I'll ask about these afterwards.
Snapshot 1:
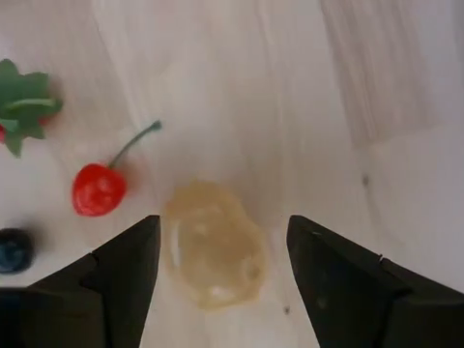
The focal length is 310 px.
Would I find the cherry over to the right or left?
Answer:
left
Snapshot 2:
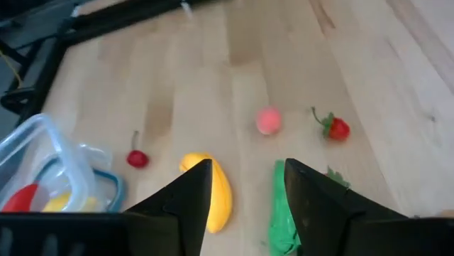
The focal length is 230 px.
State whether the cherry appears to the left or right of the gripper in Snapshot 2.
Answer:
left
